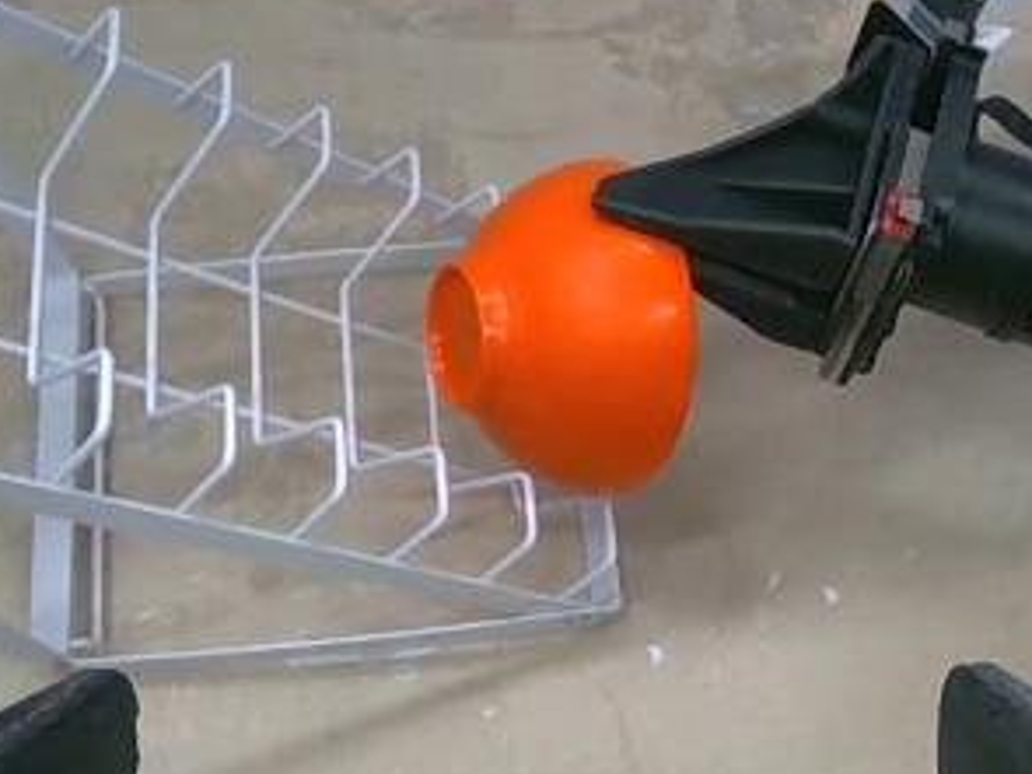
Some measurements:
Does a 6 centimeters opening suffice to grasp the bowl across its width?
nope
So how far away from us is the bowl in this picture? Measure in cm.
39.9 centimeters
